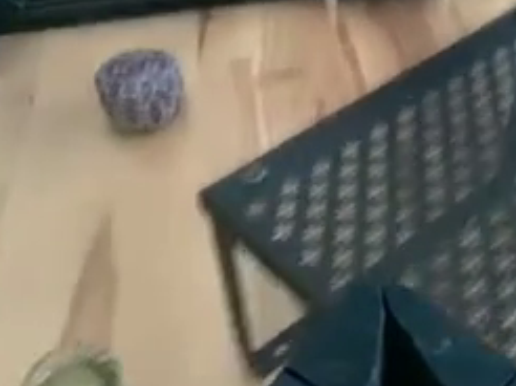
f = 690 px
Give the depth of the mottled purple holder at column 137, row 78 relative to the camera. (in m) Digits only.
0.489
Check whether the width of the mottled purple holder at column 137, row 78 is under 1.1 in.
No
